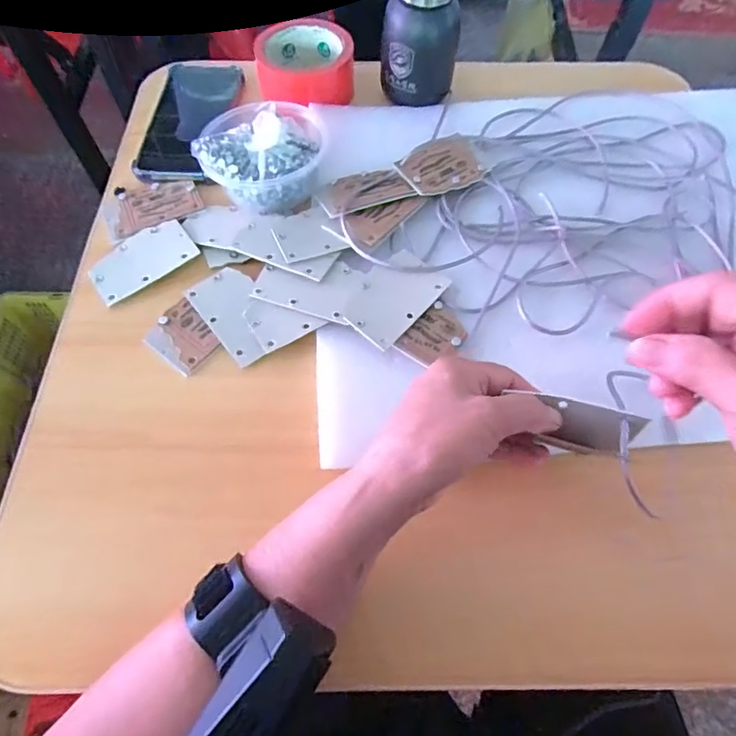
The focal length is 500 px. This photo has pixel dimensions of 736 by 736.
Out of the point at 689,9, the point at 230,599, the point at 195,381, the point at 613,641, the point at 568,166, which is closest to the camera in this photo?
the point at 230,599

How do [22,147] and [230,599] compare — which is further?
[22,147]

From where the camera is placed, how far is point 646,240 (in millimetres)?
422

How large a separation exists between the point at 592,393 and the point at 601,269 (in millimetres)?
117

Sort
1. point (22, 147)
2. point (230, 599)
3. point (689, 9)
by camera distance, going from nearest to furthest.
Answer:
point (230, 599)
point (22, 147)
point (689, 9)

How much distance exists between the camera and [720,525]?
12.02 inches

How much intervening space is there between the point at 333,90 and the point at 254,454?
376 mm

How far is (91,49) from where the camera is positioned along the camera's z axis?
0.811m

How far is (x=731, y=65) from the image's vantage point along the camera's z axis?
1454 millimetres

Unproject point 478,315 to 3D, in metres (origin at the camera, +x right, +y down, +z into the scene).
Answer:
(0.086, -0.040, 0.388)

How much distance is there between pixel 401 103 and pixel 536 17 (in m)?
0.605

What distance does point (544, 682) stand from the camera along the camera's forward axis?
29.8 cm

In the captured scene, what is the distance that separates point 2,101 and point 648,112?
173.1cm

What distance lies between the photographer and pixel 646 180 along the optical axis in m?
0.452

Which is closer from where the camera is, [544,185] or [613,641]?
[613,641]

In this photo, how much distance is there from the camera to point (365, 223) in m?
0.418

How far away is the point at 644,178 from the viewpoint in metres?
0.453

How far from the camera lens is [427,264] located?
1.336 ft

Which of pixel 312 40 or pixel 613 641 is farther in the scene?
pixel 312 40

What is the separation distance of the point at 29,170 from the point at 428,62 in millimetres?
1573

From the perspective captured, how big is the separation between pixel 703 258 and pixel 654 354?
0.804 ft

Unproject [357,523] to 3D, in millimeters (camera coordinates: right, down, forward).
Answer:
(-5, 77, 249)

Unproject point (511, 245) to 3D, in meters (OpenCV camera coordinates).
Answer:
(0.117, -0.100, 0.411)
